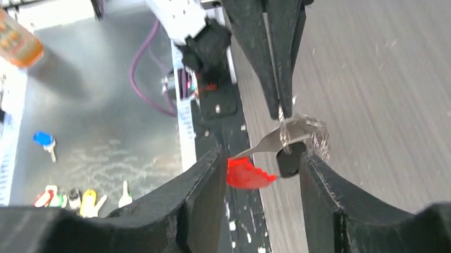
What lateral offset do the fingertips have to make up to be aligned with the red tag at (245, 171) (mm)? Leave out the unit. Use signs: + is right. -15
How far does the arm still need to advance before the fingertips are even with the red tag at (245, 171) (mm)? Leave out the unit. 44
